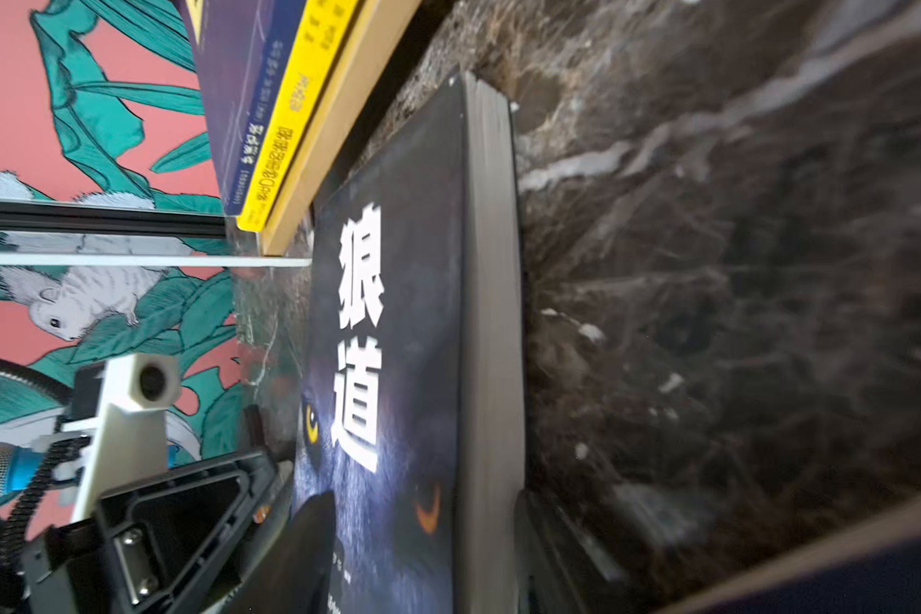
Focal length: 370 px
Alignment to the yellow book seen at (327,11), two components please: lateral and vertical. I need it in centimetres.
left by 2.5 centimeters, up by 10.8 centimeters
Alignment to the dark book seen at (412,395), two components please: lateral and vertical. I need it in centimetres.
left by 0.2 centimeters, up by 1.6 centimeters
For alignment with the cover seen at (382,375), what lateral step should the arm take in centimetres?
left by 1.2 centimeters
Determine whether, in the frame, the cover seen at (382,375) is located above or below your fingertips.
above
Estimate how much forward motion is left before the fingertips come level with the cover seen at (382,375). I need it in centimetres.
3.7 centimeters
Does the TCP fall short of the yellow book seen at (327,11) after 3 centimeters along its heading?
yep
